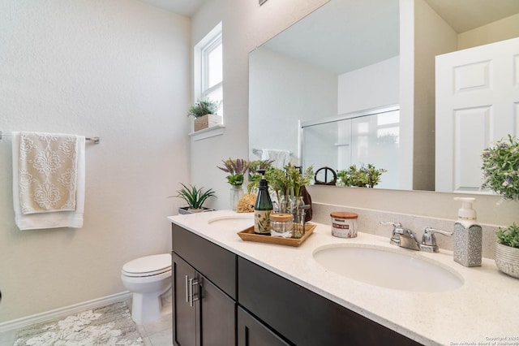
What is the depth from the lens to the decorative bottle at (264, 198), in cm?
101.0
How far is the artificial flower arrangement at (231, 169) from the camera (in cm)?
158.8
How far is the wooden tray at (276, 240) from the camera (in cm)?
91.6
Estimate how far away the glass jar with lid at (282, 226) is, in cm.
91.9
